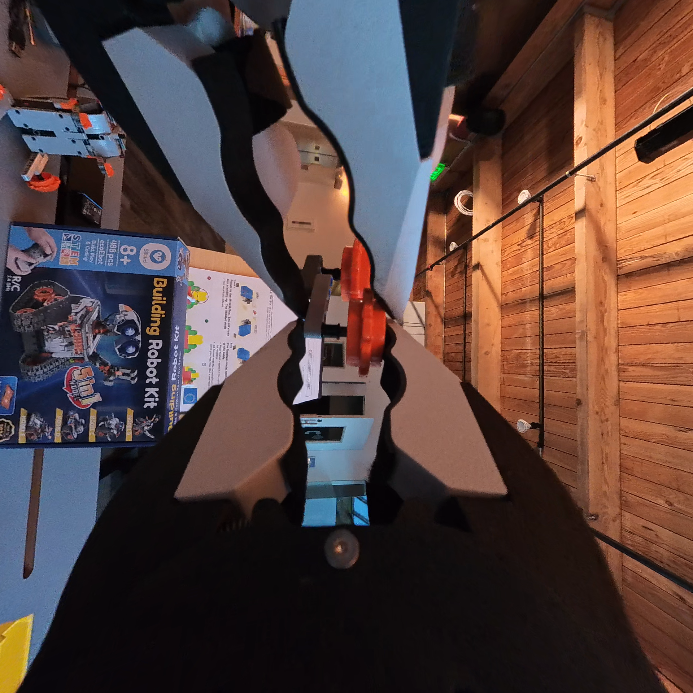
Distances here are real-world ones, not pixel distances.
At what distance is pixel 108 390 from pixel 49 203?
0.340m

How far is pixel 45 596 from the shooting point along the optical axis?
0.507 meters

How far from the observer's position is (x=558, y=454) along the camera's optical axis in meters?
2.541

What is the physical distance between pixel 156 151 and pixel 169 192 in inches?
124.89

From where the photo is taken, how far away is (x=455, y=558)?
0.049 meters

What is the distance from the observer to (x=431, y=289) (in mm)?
4573

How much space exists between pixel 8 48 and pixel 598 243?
2.894 meters

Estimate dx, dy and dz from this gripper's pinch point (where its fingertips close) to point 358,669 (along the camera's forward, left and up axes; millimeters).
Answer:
(-115, -3, -56)

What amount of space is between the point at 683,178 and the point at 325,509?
15.615 feet

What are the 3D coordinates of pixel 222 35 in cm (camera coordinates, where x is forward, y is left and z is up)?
(8.1, 3.4, 8.6)

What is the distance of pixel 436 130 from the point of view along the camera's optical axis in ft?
0.216

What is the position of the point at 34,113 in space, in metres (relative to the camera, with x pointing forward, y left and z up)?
(0.402, 0.432, 0.323)

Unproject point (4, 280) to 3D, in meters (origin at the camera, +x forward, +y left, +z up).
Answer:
(0.409, 0.481, 0.093)

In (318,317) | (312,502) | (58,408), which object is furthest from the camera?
(312,502)

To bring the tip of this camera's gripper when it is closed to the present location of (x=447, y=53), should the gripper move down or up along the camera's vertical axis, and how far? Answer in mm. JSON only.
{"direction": "up", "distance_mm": 44}

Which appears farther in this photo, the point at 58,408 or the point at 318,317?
the point at 58,408

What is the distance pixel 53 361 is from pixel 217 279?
282 millimetres

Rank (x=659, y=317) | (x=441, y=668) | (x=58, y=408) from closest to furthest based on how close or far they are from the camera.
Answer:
(x=441, y=668) → (x=58, y=408) → (x=659, y=317)

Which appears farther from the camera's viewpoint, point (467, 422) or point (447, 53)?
point (467, 422)

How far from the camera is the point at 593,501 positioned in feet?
6.631

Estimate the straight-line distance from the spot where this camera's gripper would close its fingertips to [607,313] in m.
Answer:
2.730

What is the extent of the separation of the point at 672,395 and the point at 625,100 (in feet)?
7.001

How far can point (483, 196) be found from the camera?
11.010 ft

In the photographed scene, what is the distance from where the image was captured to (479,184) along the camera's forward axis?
11.008 ft

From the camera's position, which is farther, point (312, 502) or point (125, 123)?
point (312, 502)

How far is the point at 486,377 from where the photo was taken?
3.248 metres

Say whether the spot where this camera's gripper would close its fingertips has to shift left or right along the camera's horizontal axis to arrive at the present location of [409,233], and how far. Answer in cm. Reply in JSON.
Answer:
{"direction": "right", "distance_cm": 2.0}
